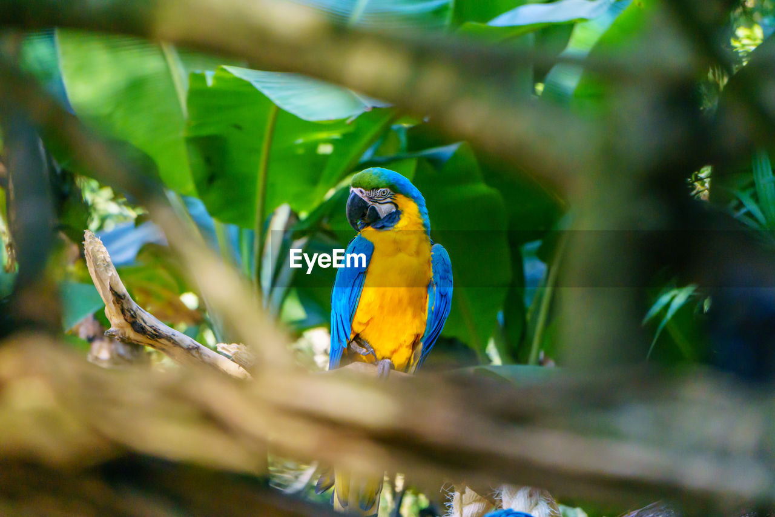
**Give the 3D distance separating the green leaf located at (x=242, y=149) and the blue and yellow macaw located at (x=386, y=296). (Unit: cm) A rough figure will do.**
97

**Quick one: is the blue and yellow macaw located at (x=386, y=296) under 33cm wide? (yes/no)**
Yes

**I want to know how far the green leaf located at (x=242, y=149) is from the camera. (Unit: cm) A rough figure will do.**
224

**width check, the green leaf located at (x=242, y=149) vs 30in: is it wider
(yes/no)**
No

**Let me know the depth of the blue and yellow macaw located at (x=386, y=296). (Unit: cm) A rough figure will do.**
148

